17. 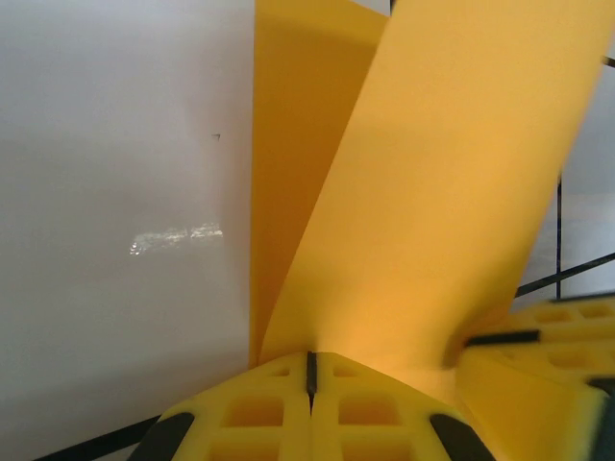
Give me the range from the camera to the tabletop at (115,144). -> 7.0cm
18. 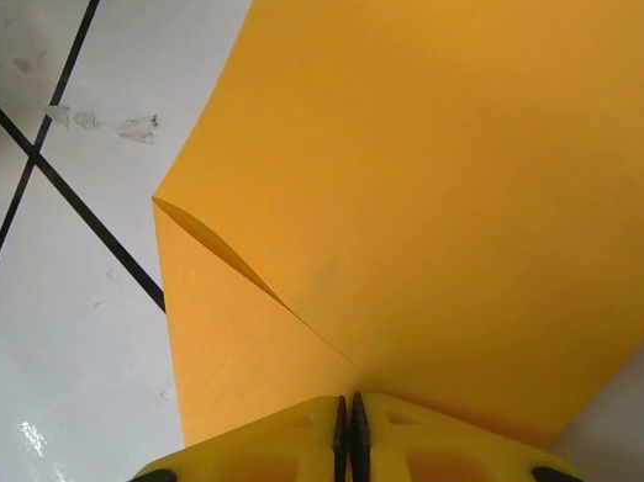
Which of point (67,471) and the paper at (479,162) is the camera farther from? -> point (67,471)
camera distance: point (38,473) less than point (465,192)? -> no
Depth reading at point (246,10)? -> 10.7cm
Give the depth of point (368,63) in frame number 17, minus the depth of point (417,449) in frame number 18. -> 3.3cm
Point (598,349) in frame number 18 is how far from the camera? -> 7.2cm
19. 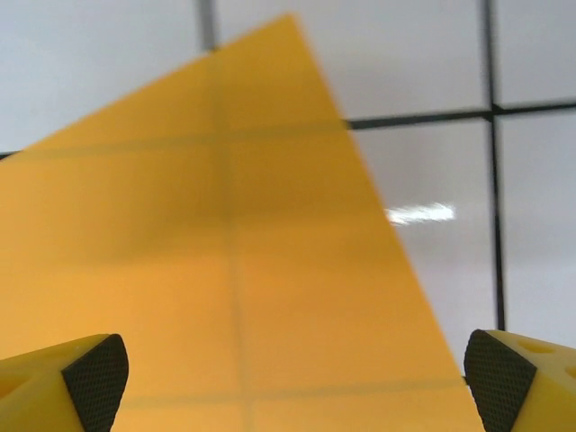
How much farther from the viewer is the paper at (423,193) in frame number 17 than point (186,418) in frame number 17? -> 3.2cm
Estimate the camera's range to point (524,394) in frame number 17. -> 9.6cm
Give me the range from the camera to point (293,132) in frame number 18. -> 10.0cm
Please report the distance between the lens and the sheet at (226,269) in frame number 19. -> 13.5cm
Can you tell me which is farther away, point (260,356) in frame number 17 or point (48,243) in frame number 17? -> point (260,356) in frame number 17
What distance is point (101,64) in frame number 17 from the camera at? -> 6.8cm
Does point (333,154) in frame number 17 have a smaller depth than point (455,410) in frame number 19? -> yes
